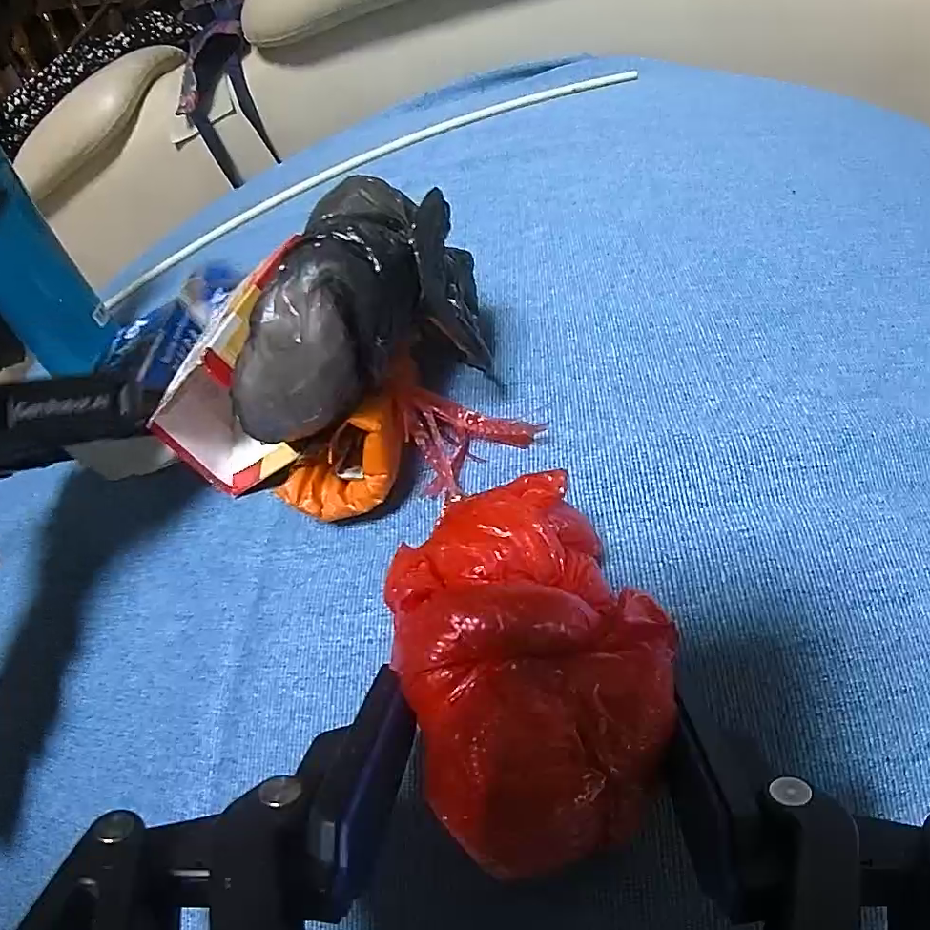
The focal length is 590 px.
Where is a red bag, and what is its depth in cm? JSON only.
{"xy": [541, 689], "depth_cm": 9.3}
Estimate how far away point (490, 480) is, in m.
0.173
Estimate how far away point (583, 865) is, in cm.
10.8
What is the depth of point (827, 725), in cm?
11.2
